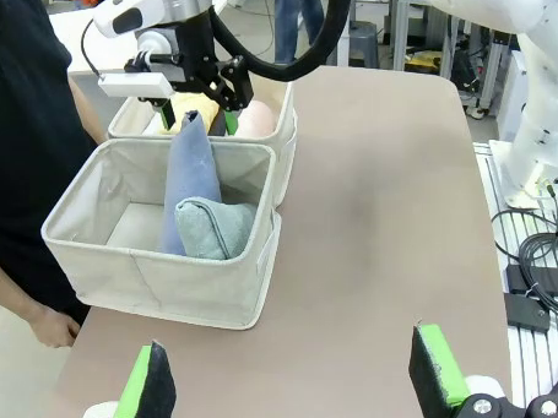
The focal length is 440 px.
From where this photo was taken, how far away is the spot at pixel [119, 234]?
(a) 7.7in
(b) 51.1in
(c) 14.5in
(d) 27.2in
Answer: (d) 27.2in
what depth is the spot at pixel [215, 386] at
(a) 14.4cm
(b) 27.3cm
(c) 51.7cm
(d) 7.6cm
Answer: (c) 51.7cm
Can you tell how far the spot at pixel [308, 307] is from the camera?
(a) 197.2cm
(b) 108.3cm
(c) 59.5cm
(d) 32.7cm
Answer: (c) 59.5cm
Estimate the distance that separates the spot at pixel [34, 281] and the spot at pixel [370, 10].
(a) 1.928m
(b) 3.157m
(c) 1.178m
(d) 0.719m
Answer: (b) 3.157m
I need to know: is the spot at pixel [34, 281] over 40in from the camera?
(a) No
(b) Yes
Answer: (a) No
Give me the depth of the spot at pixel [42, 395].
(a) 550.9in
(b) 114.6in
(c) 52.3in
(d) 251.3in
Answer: (c) 52.3in
